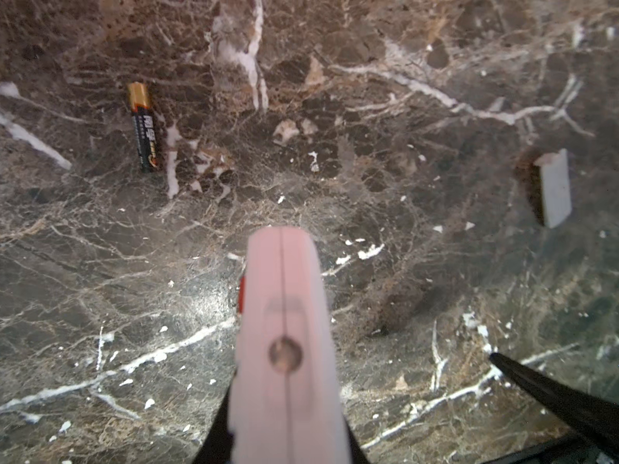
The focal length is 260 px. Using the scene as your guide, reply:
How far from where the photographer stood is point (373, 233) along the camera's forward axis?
0.653ft

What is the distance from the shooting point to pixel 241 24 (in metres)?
0.138

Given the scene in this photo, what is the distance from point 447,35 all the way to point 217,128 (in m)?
0.159

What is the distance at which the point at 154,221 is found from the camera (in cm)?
14.8

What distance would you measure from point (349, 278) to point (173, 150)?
5.76 inches

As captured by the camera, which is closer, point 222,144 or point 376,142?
point 222,144

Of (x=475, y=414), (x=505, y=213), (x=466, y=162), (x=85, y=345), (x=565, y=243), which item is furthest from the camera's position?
(x=475, y=414)

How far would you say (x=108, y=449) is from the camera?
176 mm

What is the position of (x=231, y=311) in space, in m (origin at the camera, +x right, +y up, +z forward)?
(-0.056, -0.052, 0.178)

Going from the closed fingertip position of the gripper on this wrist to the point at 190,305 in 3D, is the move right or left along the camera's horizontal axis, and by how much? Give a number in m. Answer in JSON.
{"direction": "left", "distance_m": 0.068}

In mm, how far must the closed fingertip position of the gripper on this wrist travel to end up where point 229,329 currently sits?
99

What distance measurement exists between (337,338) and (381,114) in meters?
0.158

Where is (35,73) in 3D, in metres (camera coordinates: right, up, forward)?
(-0.139, 0.075, 0.113)

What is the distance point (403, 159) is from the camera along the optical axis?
19.1 cm

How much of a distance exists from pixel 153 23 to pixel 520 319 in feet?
1.182

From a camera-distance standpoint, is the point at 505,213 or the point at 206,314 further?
the point at 505,213

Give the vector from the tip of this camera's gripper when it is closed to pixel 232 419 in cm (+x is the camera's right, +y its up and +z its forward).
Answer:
(-0.4, 1.1, -4.0)

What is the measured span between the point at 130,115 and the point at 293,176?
0.325 feet

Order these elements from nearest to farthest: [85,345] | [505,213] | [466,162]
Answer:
[85,345]
[466,162]
[505,213]

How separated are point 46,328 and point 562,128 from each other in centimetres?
39.2

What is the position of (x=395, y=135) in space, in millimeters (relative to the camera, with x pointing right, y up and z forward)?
(57, 62, 185)

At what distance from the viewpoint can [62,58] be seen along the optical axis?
115 mm

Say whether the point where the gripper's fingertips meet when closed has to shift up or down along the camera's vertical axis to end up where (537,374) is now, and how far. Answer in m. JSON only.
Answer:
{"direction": "down", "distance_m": 0.026}

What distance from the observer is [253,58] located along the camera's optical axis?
0.144m

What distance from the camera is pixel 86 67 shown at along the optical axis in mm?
119

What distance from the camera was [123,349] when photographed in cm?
16.2

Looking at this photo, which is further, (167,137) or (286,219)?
(286,219)
